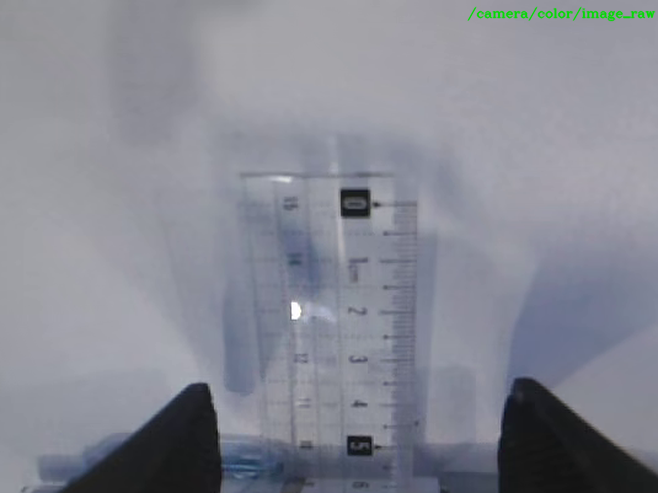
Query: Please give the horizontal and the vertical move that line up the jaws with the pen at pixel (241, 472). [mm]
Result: Left by 25 mm; down by 22 mm
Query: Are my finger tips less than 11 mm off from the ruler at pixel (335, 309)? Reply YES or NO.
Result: NO
